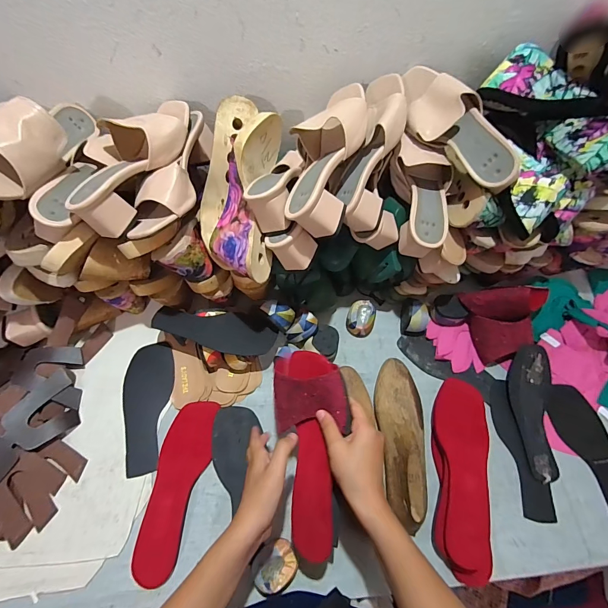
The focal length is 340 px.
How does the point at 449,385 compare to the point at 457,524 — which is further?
the point at 449,385

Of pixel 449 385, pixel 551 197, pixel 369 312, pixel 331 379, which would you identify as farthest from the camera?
pixel 369 312

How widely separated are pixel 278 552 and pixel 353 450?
0.666 ft

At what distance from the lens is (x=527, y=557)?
1.568 feet

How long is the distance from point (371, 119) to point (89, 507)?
2.290 feet

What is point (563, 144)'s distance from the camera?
0.507 metres

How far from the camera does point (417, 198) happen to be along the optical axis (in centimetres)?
50.8

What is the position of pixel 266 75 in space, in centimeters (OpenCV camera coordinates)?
(-5.7, -34.4, 51.2)

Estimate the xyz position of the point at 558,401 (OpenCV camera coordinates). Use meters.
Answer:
(0.434, 0.166, 0.578)

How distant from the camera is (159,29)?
450 mm

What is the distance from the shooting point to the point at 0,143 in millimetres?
388

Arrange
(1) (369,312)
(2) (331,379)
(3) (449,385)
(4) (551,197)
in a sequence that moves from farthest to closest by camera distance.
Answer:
(1) (369,312), (3) (449,385), (4) (551,197), (2) (331,379)

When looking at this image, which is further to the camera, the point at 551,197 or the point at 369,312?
the point at 369,312

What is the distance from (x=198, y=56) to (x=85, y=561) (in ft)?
2.363

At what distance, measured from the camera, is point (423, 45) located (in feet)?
1.657

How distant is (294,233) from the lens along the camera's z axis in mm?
461

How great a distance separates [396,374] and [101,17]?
65.7 centimetres

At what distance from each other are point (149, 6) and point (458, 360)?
0.695m

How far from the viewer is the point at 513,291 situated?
1.837ft

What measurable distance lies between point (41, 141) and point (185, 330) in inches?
12.41

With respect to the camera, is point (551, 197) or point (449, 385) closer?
point (551, 197)

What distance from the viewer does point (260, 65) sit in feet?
1.631

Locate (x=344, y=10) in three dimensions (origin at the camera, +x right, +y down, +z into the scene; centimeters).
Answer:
(5.4, -39.3, 45.5)
